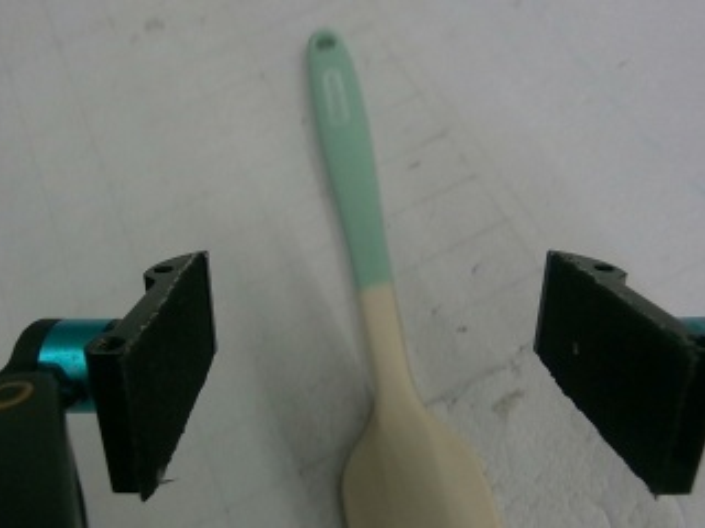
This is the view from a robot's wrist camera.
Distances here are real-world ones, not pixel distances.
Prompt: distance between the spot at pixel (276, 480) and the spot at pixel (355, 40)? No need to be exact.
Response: About 160 mm, straight-line.

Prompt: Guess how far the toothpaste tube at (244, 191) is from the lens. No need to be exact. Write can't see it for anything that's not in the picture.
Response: can't see it

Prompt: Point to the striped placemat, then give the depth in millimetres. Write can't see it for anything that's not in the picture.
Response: can't see it

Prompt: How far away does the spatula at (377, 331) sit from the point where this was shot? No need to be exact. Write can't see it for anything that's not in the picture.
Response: Somewhere near 149 mm.

